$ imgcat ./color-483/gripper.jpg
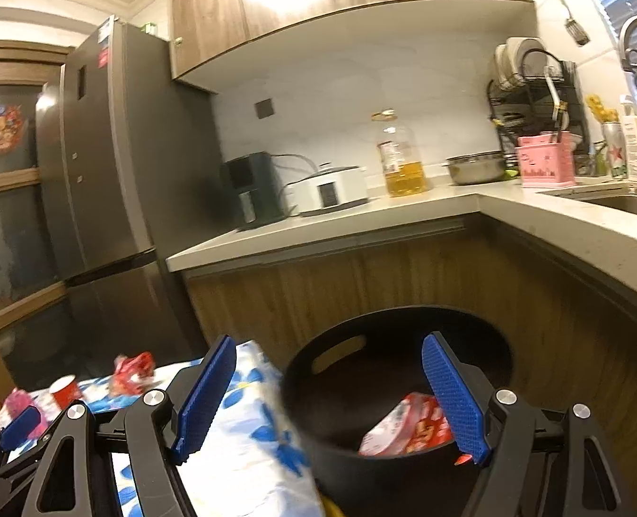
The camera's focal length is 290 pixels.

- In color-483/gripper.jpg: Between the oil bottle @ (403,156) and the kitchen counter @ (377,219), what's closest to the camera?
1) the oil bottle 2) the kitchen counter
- 2
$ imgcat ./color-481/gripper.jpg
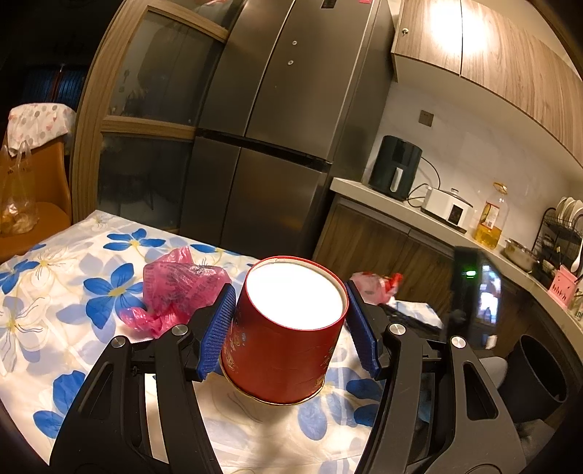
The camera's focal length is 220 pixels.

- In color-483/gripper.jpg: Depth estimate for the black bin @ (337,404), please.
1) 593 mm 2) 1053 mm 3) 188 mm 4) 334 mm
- 4
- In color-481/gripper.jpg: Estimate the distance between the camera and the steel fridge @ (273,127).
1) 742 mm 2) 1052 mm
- 1
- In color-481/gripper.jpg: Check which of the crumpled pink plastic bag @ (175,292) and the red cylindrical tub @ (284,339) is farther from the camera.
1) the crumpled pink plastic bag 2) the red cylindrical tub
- 1
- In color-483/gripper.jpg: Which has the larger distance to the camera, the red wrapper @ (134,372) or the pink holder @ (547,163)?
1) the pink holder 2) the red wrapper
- 1
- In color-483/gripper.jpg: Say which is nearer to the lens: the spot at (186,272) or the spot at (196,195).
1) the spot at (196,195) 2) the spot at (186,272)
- 2
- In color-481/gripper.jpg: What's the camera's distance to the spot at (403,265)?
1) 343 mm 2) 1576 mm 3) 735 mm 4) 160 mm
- 3
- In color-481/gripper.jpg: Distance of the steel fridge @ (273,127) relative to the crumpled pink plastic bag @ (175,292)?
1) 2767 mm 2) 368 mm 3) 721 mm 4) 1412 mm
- 3
